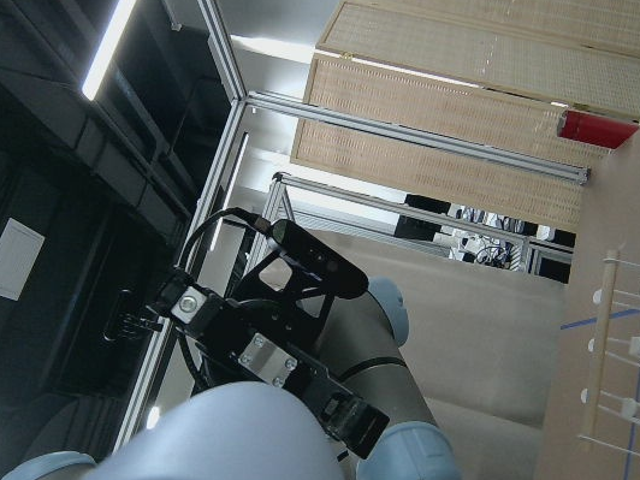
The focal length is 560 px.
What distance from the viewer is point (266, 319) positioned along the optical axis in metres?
0.41

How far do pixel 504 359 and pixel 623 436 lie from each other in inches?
36.02

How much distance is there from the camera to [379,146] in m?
1.92

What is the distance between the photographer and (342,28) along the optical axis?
2.01 metres

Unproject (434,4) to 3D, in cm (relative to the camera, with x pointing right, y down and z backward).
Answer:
(43.4, -89.2, -210.0)

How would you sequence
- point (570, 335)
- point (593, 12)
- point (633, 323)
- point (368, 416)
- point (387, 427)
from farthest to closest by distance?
point (593, 12)
point (570, 335)
point (633, 323)
point (387, 427)
point (368, 416)

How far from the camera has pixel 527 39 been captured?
2052mm

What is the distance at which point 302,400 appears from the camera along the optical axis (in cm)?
35.1

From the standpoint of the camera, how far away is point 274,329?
411mm

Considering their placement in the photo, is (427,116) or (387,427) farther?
(427,116)

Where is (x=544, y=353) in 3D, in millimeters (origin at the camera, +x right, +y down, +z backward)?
(727, 367, -1831)

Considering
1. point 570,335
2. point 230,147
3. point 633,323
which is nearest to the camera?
point 633,323

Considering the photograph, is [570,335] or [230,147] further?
[230,147]

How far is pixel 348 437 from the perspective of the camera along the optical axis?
360mm

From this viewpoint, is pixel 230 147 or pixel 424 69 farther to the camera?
pixel 424 69

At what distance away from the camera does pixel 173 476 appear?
10.6 centimetres

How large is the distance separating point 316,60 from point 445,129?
49.1 centimetres

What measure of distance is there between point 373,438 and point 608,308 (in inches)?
18.52

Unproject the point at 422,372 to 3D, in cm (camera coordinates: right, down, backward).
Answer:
(33.7, 43.4, -184.2)

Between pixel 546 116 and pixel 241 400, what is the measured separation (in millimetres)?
1890

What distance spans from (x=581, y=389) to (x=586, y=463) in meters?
0.15

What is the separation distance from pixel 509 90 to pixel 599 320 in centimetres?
134.1

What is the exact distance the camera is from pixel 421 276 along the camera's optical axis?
1.92m
